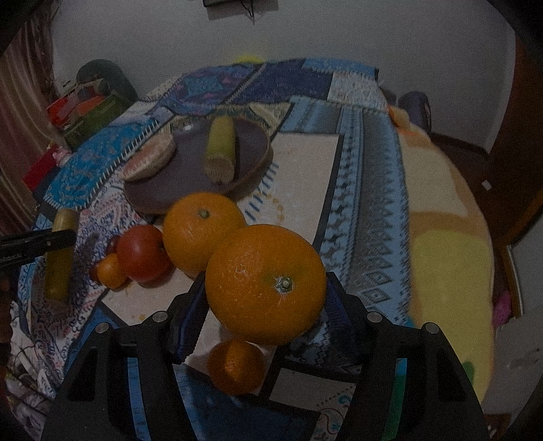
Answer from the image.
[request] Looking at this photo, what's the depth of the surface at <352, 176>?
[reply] About 8.1 inches.
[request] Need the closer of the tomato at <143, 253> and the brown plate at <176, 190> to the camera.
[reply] The tomato.
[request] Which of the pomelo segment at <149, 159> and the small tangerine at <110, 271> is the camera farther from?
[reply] The pomelo segment.
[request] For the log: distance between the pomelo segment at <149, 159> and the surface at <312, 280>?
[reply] About 9.7 inches.
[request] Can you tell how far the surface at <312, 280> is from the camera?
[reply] About 3.9 inches.
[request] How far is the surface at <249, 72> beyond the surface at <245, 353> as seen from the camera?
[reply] About 13.8 inches.
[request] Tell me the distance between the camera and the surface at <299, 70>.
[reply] About 15.8 inches.
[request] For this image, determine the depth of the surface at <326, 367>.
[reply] About 4.4 inches.
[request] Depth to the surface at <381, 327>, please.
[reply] About 2.6 inches.
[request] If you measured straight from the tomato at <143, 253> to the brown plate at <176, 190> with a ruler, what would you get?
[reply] About 4.0 inches.
